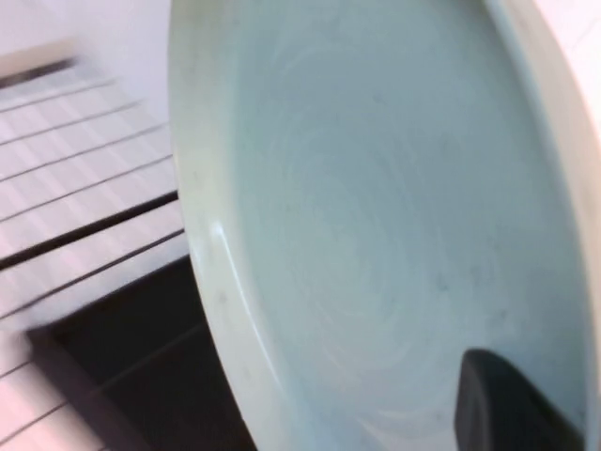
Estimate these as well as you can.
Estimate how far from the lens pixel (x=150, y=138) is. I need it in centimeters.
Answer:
~71.3cm.
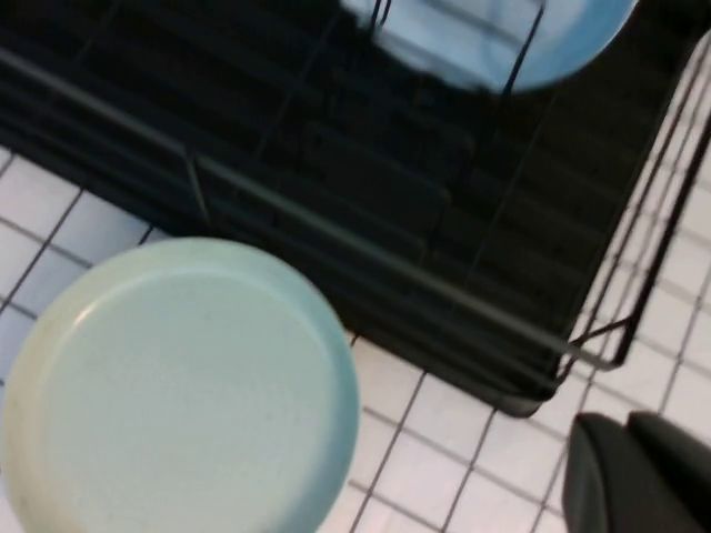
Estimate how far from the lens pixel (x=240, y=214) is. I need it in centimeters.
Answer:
~41.9cm.
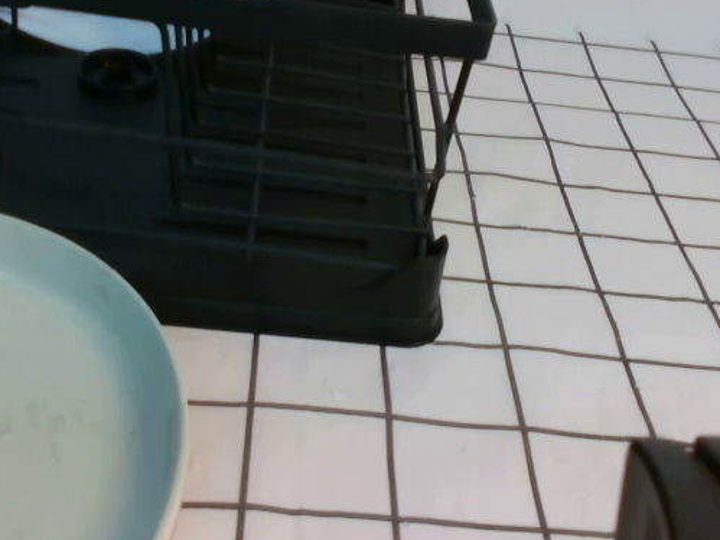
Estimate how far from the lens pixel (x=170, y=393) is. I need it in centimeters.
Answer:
~27.4cm.
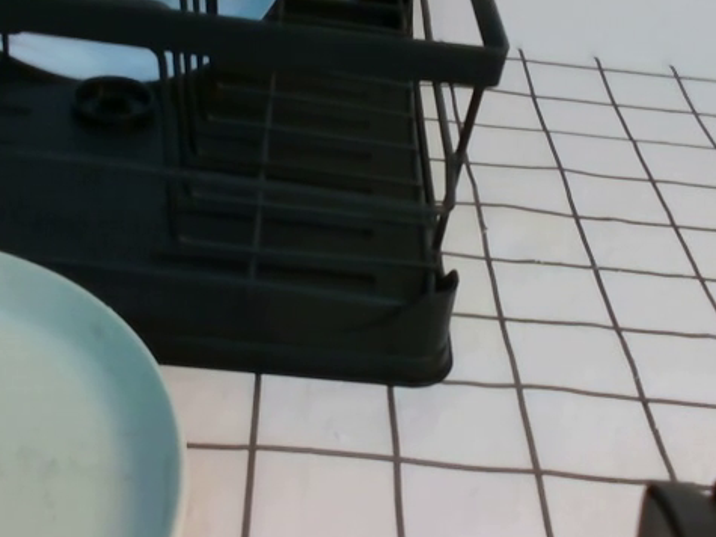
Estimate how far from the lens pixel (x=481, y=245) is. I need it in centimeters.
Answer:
~43.4cm.
